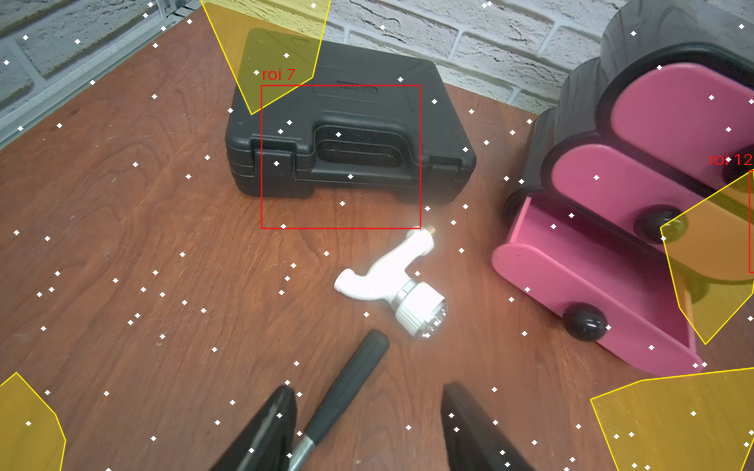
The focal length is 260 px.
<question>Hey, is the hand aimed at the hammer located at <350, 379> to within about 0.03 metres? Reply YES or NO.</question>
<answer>NO</answer>
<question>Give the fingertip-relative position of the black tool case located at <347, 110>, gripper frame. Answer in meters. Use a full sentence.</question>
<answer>Seen from the gripper's frame, the fingertips reach the black tool case located at <347, 110> by moving 0.02 metres left, 0.08 metres up and 0.22 metres forward.</answer>
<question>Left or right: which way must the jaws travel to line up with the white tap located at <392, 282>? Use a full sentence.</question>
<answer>For alignment with the white tap located at <392, 282>, the direction of travel is right.</answer>
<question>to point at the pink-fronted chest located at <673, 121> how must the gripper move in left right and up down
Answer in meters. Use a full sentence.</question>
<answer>The gripper is lined up with the pink-fronted chest located at <673, 121> once it moves 0.21 metres right and 0.07 metres up.</answer>
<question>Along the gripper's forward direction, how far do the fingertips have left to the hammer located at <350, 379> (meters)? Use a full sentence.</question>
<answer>Counting only the direction the gripper points, the hammer located at <350, 379> is ahead of the jaw tips by 0.06 metres.</answer>
